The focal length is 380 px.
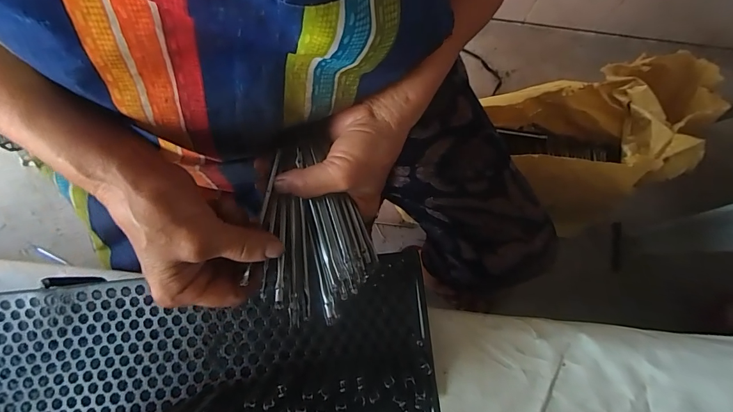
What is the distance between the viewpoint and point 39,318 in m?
0.306

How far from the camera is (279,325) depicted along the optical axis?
0.985ft

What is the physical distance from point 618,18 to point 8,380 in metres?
1.389

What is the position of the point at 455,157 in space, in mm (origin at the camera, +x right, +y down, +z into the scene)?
(98, -53, 417)

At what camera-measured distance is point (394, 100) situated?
285mm

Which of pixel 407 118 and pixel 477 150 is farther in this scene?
pixel 477 150

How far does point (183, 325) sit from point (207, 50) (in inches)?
8.26

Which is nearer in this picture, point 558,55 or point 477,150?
point 477,150

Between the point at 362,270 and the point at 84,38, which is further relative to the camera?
the point at 362,270

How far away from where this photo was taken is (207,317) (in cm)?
29.9

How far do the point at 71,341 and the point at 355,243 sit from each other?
244 mm

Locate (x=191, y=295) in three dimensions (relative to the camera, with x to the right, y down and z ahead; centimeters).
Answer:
(-11.4, 5.8, 24.6)

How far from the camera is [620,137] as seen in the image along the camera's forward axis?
29.41 inches

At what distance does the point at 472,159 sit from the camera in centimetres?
41.5

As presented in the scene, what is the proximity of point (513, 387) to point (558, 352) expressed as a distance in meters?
0.057

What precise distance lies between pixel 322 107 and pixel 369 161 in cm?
5.1

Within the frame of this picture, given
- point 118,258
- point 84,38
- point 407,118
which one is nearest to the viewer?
point 84,38

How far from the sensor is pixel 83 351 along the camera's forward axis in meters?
0.301

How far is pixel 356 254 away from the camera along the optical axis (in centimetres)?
27.3

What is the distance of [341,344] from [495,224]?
22.5 cm

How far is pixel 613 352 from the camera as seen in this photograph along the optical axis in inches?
14.67

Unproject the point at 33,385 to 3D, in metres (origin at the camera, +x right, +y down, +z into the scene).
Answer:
(-0.262, 0.141, 0.297)

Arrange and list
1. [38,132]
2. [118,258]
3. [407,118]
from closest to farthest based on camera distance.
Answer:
[38,132]
[407,118]
[118,258]
